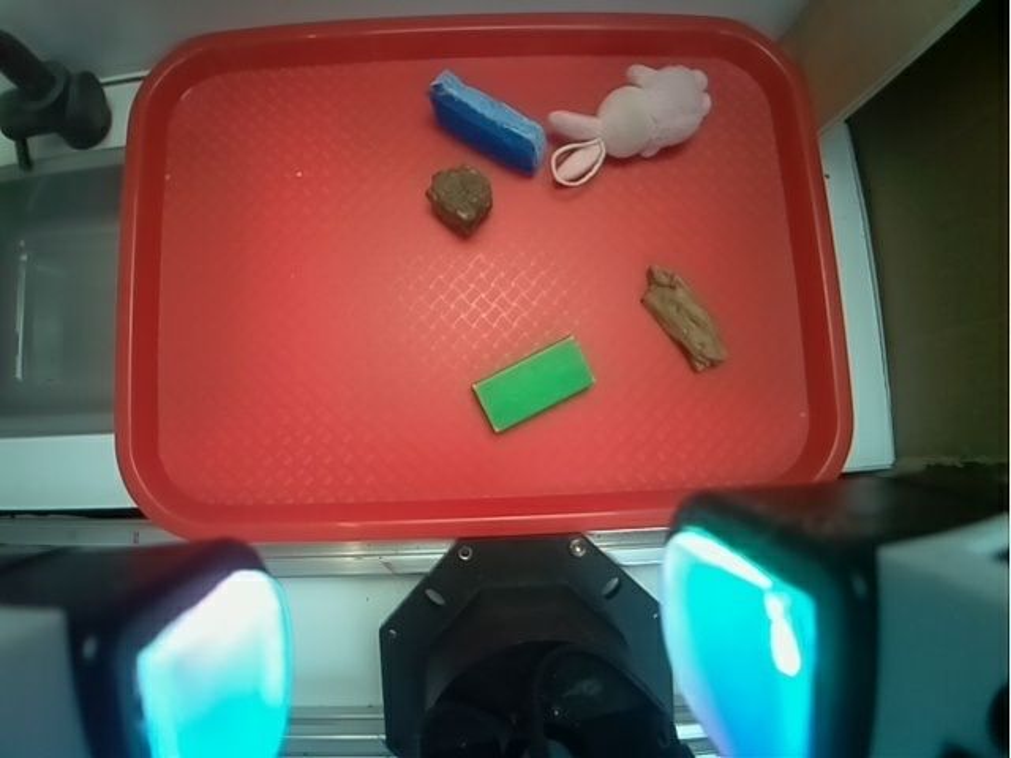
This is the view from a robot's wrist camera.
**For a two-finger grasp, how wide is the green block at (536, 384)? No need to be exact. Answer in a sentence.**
The span of the green block at (536, 384) from edge to edge is 0.03m.

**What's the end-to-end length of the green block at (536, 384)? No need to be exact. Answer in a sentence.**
The length of the green block at (536, 384) is about 0.06m.

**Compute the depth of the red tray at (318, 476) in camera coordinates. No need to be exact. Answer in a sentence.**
Relative to the camera, the red tray at (318, 476) sits at a depth of 0.29m.

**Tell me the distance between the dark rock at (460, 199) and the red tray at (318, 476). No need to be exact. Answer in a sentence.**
Taking depth into account, the dark rock at (460, 199) and the red tray at (318, 476) are 0.17m apart.

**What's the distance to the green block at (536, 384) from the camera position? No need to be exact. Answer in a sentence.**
The green block at (536, 384) sits 0.29m from the camera.

